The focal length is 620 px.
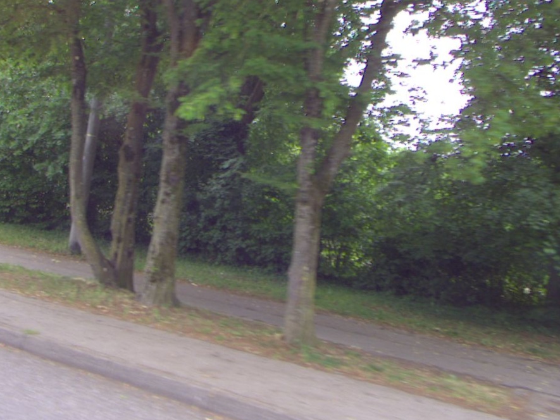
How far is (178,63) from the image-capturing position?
27.4 ft

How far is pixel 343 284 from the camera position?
16114 mm

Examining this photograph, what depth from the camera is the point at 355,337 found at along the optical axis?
385 inches

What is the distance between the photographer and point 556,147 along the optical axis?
42.9 feet

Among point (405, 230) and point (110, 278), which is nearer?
point (110, 278)

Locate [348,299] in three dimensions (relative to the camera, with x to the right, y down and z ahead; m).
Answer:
(1.47, 1.90, 14.22)

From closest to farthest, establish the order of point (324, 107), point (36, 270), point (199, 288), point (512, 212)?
1. point (324, 107)
2. point (36, 270)
3. point (512, 212)
4. point (199, 288)

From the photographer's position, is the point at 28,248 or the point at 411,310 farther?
the point at 28,248

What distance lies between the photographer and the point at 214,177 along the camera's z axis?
17.3 meters

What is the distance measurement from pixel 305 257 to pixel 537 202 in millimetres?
6018

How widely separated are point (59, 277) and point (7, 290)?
1.75 meters

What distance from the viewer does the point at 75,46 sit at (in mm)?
9614

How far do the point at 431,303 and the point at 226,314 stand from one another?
255 inches

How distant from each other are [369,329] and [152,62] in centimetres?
567

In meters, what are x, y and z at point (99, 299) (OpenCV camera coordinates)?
(-2.53, 1.20, 8.44)

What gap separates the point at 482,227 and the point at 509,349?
12.4 ft

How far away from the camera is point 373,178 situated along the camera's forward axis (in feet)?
53.8

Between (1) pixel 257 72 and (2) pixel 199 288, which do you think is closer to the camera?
(1) pixel 257 72

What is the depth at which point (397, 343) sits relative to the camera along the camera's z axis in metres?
9.84

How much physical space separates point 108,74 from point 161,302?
14.8ft

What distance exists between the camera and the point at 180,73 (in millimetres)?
7335

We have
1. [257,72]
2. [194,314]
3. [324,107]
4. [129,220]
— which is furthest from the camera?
[129,220]

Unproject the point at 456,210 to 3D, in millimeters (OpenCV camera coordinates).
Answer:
(3865, 13, 14699)
